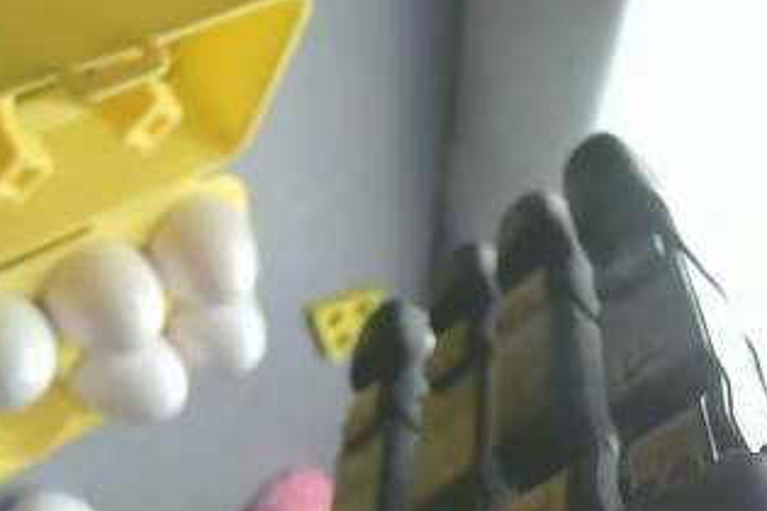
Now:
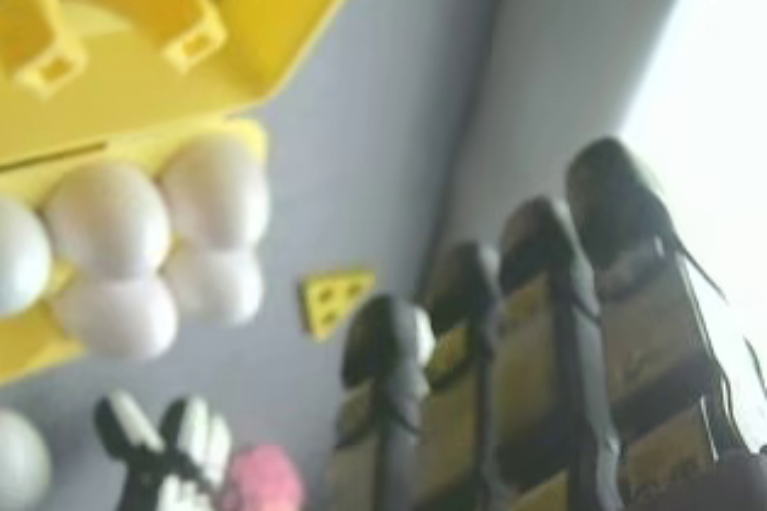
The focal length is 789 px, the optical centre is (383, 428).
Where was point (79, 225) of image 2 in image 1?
[76, 309]
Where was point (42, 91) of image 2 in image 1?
[16, 198]
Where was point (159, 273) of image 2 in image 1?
[162, 336]
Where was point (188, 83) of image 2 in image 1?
[158, 156]
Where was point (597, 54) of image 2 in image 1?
[562, 46]
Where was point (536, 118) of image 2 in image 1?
[514, 114]
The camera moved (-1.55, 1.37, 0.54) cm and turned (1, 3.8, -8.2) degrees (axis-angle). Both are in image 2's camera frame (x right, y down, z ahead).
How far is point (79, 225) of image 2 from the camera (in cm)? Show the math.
In image 1: (76, 309)
Lens distortion: small
Corrected for the turn = (76, 309) rotated by (-1, -3.8, 8.2) degrees = (35, 273)
Disparity in y = 273 - 225 = 48 px
Pixels from centre = 273 - 428 = -155 px
Depth = (focal length × move down - pixels from centre × move ahead) / disparity = (789 × 1.37 - (-155) × 0.54) / 48 = (1080.93 - (-83.7)) / 48 = 1164.63 / 48 = 24.3 cm
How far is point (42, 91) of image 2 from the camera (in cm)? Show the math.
In image 1: (16, 198)
Lens distortion: small
Corrected for the turn = (16, 198) rotated by (-1, -3.8, 8.2) degrees = (-10, 151)
Disparity in y = 151 - 91 = 60 px
Pixels from centre = 151 - 428 = -277 px
Depth = (focal length × move down - pixels from centre × move ahead) / disparity = (789 × 1.37 - (-277) × 0.54) / 60 = (1080.93 - (-149.58)) / 60 = 1230.51 / 60 = 20.5 cm
